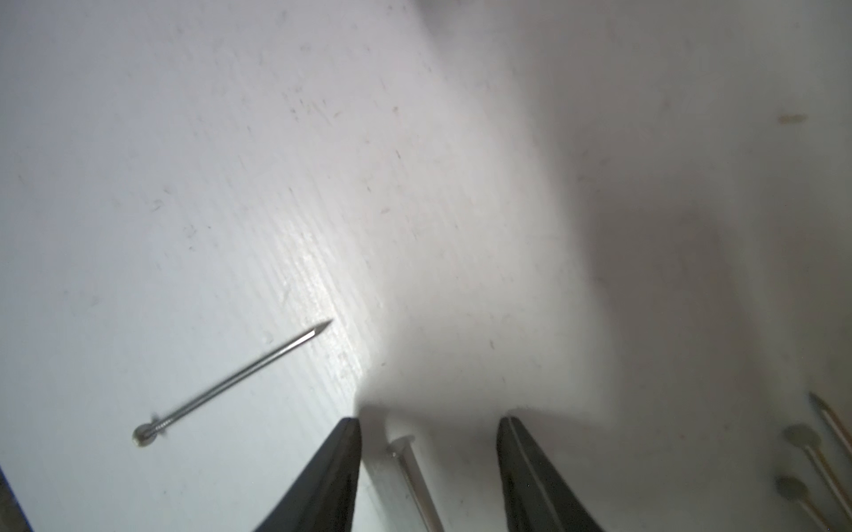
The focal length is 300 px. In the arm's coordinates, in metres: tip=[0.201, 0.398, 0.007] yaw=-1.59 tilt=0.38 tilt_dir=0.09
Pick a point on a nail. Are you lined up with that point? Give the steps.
Nail: pixel (412, 474)
Where the gripper would land: (429, 433)
Offset right in the image ≈ -0.005 m
Offset up in the image ≈ -0.010 m
Image right, in the arm's axes = (cos(yaw), sin(yaw)) = (cos(-1.59), sin(-1.59)) = (-0.019, -1.000)
Image up, in the arm's axes = (-sin(yaw), cos(yaw)) = (1.000, -0.019)
Move = offset right × image right + offset up × image up = -0.005 × (-0.019, -1.000) + (-0.010) × (1.000, -0.019) = (-0.010, 0.005) m
Target = tip + move = (0.201, 0.398) + (-0.010, 0.005) = (0.191, 0.403) m
Length of the move = √((-0.010)² + 0.005²) = 0.011 m
Lined up (within 0.02 m)? 0.011 < 0.02, so yes
